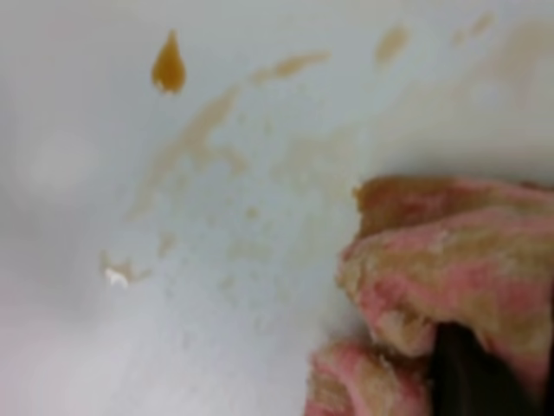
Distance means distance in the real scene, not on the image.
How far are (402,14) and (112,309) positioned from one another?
4.55 inches

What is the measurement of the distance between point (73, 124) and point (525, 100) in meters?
0.122

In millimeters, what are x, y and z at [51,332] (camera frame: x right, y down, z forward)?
(-69, 35, 170)

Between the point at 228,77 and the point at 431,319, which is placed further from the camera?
the point at 228,77

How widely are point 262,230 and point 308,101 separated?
1.42 inches

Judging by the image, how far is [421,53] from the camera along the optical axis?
0.411 ft

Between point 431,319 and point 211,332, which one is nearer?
point 431,319

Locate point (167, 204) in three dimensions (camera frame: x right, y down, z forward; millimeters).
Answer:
(-29, -5, 152)

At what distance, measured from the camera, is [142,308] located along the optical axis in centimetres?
15.8

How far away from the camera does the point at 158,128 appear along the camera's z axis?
0.150 metres

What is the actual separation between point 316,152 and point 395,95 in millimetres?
23

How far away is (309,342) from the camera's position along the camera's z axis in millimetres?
141

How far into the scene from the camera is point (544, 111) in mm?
118

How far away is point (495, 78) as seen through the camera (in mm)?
121

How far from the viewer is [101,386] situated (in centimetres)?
16.5

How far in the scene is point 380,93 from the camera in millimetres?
129

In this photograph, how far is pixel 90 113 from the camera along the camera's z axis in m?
0.156

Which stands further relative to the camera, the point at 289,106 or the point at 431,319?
the point at 289,106

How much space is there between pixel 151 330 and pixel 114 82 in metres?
0.073

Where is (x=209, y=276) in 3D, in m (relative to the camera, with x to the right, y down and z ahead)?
(-0.016, 0.015, 0.150)

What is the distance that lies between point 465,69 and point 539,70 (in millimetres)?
16
